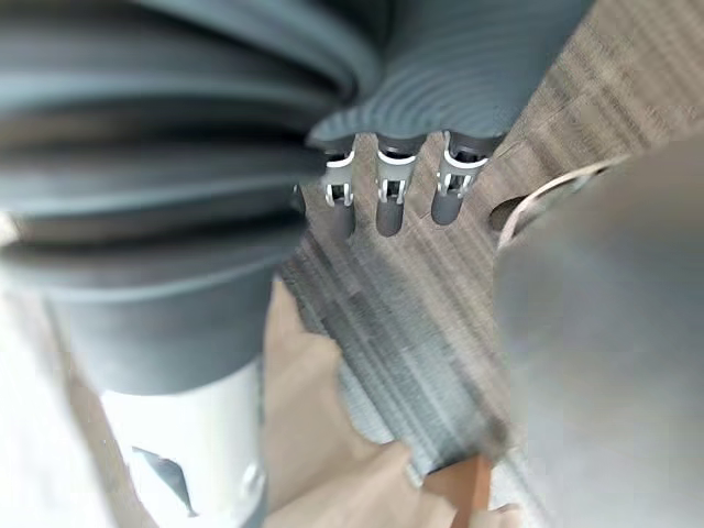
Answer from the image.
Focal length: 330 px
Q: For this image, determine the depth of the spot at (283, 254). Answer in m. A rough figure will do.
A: 0.07
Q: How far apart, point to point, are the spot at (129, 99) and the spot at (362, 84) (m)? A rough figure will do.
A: 0.04
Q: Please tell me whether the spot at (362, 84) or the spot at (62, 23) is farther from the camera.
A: spot at (362, 84)
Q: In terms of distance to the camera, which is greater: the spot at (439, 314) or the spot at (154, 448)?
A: spot at (439, 314)
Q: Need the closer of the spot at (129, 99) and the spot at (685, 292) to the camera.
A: spot at (129, 99)
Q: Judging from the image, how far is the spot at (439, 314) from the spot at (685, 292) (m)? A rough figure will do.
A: 0.51
